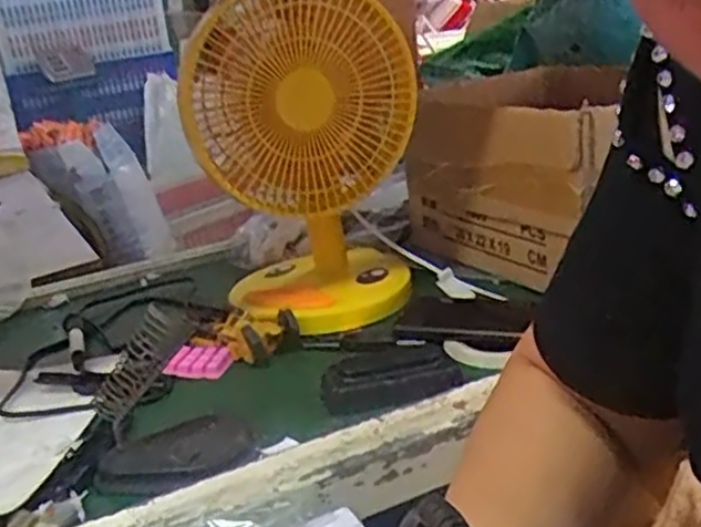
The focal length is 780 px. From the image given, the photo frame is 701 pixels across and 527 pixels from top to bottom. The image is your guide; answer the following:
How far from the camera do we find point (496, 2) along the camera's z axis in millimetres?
2356

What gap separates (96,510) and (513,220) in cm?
46.7

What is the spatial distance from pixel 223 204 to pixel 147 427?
2.207 metres

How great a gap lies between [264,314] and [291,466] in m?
0.248

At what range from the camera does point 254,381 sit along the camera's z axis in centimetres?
67.3

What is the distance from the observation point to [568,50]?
1063 mm

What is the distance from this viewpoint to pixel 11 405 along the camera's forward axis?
2.215ft

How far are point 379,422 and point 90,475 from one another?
0.208m

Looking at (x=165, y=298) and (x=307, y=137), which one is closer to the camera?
(x=307, y=137)

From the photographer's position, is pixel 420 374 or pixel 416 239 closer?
pixel 420 374

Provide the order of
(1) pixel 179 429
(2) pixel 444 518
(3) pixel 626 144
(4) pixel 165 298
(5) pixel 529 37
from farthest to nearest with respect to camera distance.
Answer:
(5) pixel 529 37 → (4) pixel 165 298 → (1) pixel 179 429 → (3) pixel 626 144 → (2) pixel 444 518

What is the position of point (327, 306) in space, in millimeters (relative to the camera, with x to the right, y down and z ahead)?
(-23, 42, 771)

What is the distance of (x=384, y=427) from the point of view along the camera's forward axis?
55.6cm

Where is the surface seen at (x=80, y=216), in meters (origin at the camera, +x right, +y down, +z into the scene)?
(-0.634, -0.110, 1.833)

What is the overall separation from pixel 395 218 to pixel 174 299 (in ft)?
0.918

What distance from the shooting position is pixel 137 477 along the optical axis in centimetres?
53.8

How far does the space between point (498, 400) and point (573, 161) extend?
1.079ft

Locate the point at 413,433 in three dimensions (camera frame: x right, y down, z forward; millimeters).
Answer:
(44, 119, 543)

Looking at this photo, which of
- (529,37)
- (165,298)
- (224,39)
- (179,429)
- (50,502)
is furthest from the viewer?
(529,37)

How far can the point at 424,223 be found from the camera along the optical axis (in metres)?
0.912

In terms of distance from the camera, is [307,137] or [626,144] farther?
[307,137]

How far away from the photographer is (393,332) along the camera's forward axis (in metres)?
0.714

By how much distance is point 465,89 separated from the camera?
954 mm
